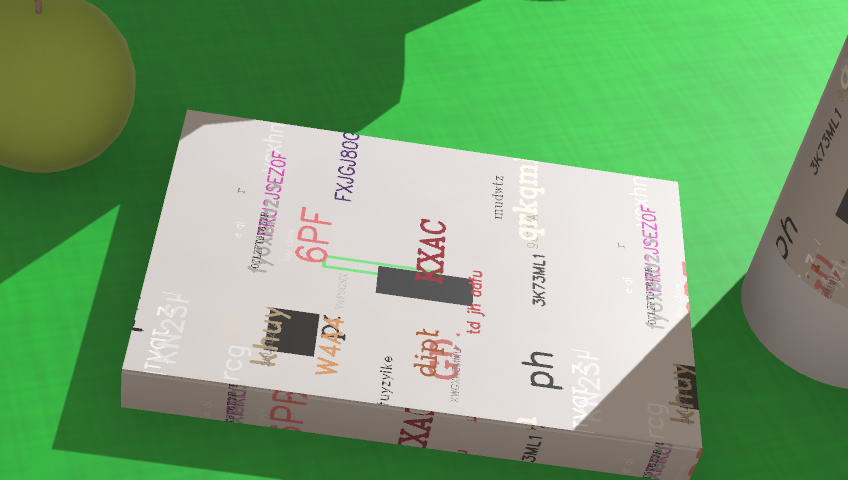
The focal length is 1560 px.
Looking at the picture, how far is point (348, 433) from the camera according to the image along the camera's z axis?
21.22 inches

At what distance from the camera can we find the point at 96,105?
57.6 cm

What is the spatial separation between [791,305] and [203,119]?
23.7 centimetres

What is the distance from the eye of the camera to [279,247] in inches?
22.56

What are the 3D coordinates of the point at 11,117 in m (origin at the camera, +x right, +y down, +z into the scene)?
(-0.149, -0.044, 0.566)

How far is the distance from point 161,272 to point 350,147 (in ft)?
0.332

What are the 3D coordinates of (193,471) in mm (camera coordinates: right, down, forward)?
(-77, 77, 521)

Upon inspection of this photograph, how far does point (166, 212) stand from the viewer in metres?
0.577

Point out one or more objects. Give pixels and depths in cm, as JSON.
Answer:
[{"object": "book", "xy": [419, 299], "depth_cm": 56.5}]

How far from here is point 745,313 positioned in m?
0.610

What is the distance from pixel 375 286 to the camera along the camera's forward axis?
0.566m

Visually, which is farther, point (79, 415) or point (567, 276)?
point (567, 276)

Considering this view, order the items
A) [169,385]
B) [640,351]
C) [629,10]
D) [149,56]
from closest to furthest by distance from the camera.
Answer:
[169,385] → [640,351] → [149,56] → [629,10]

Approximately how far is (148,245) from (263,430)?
0.096 m

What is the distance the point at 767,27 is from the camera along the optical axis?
29.56 inches

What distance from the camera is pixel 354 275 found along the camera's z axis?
0.569 m

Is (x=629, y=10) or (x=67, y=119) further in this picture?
(x=629, y=10)

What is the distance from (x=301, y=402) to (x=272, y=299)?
4.4cm
